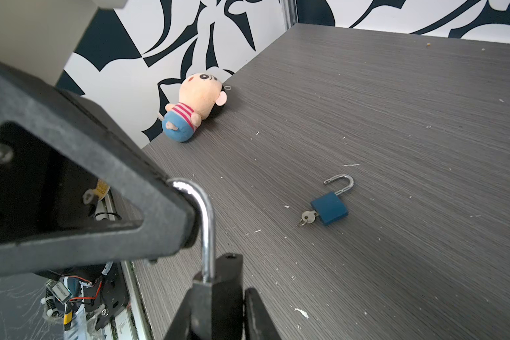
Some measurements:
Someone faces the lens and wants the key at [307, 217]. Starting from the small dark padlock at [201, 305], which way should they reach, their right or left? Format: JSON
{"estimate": "left"}
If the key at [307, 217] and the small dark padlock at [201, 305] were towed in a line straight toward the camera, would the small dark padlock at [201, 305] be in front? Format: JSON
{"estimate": "yes"}
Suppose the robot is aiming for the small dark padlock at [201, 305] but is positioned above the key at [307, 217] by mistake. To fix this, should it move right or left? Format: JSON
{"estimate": "left"}
